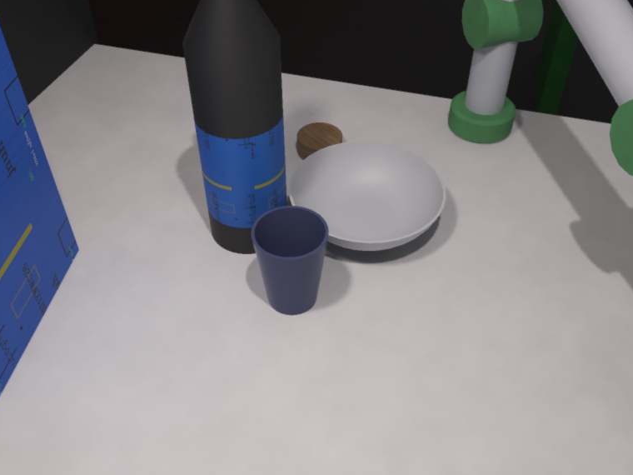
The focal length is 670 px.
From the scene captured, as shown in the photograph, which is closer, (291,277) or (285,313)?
(291,277)

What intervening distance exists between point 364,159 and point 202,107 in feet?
0.838

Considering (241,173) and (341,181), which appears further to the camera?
(341,181)

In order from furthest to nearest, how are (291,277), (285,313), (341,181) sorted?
(341,181) → (285,313) → (291,277)

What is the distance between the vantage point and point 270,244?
0.666 meters

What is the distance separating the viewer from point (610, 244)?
744mm

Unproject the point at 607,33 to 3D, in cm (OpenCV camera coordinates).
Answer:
(25.6, -17.9, 58.5)

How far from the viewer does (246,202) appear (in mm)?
681

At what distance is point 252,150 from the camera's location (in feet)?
2.094

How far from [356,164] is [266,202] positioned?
16.2 centimetres

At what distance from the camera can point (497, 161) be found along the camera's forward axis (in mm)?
852

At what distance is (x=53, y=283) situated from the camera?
2.253 feet

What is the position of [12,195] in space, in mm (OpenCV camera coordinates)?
(-272, -38, 594)

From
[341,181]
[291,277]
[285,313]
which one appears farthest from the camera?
[341,181]

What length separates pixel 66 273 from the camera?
0.714 metres

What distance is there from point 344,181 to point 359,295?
0.171m

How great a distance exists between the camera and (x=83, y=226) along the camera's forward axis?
766 millimetres

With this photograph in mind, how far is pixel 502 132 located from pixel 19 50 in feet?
2.162

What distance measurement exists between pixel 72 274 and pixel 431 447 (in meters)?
0.411

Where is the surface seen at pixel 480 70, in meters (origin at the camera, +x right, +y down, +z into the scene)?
(0.204, -0.207, 0.827)

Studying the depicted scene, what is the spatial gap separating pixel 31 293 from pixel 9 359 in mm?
65

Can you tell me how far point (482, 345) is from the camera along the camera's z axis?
0.646 meters
